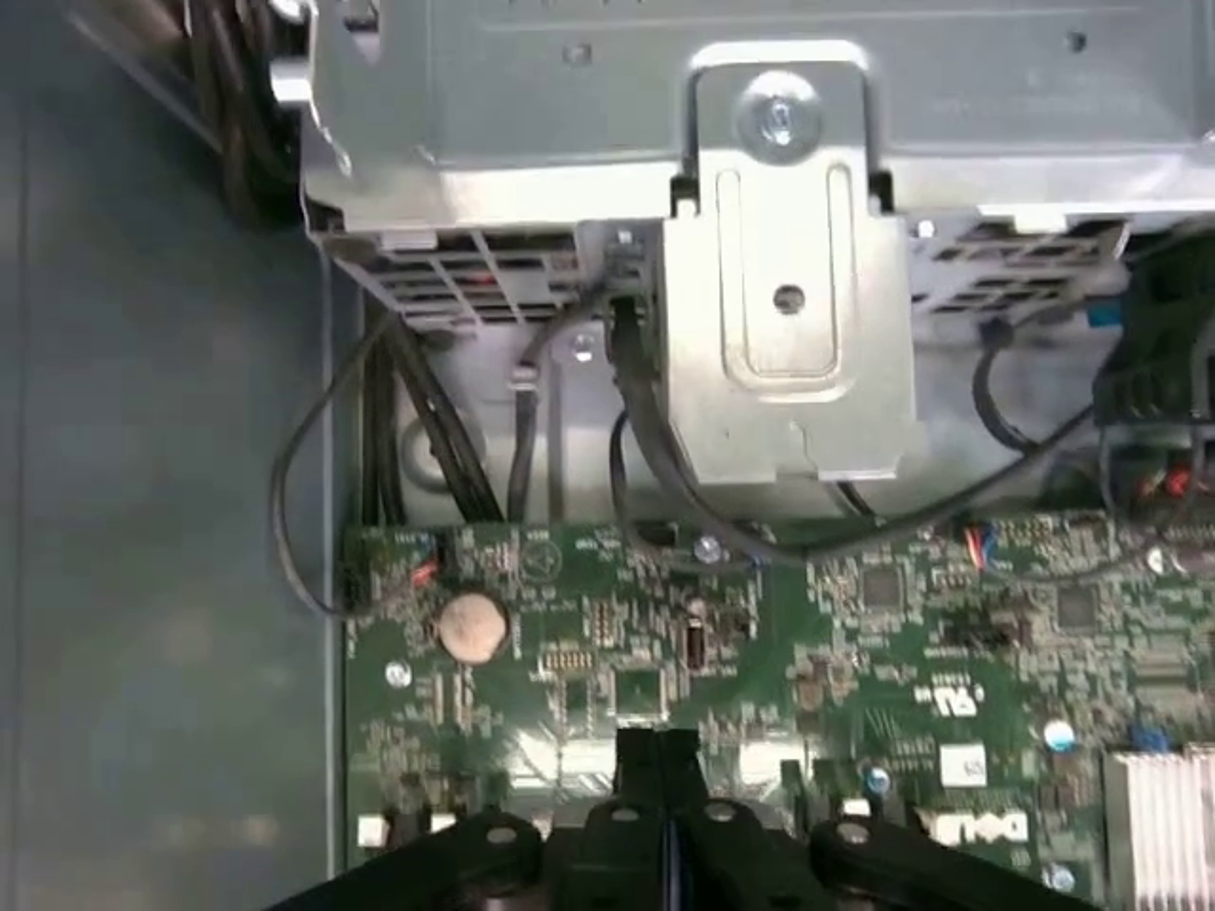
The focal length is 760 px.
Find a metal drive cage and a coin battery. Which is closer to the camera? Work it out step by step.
Metal drive cage: pixel (788, 285), depth ~ 14.9 cm
Coin battery: pixel (471, 623), depth ~ 22.1 cm
Compare the depths: 14.9 < 22.1
Answer: metal drive cage
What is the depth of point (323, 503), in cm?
22.2
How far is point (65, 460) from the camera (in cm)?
11.6
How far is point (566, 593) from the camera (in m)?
0.23
